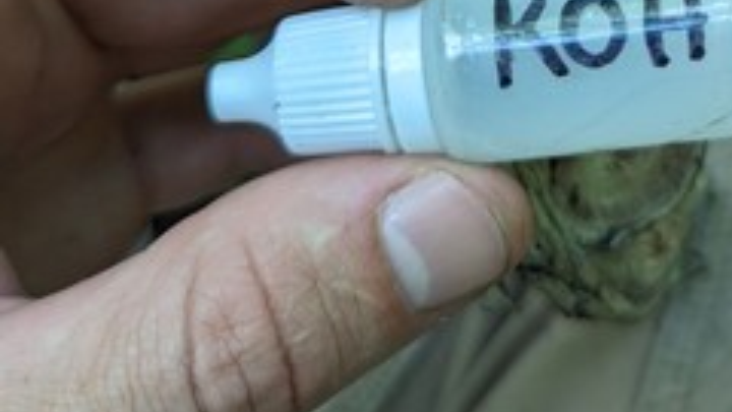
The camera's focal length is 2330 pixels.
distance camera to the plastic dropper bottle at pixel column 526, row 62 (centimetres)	25
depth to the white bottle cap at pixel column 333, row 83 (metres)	0.25
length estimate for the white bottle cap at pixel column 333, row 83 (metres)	0.02
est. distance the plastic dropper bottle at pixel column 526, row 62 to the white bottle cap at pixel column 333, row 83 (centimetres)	2
